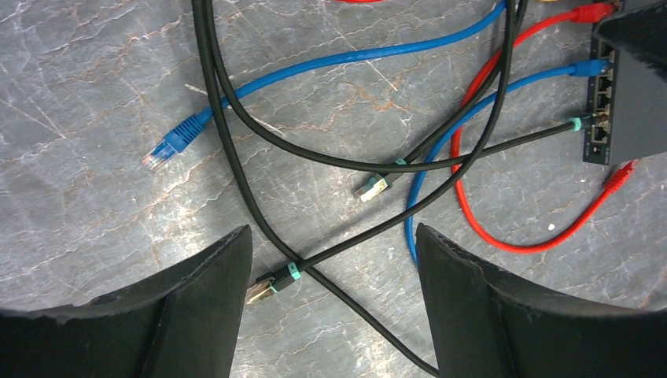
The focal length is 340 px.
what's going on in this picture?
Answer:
black, blue and red network cables are tangled on a grey marbled surface, some plugged into a dark box at the right, with two dark gripper fingers at the bottom.
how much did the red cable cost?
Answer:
can't tell from a photo
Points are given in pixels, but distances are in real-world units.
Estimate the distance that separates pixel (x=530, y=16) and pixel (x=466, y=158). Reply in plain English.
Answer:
I'd say 13.2 cm.
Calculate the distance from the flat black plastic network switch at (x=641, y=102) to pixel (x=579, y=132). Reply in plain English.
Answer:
The distance is about 5.1 cm.
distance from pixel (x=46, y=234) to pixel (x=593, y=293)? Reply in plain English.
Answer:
Close to 50.0 cm.
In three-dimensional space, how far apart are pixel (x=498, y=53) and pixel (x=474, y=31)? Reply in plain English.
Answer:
About 4.3 cm, straight-line.
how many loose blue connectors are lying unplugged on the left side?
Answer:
there's just one.
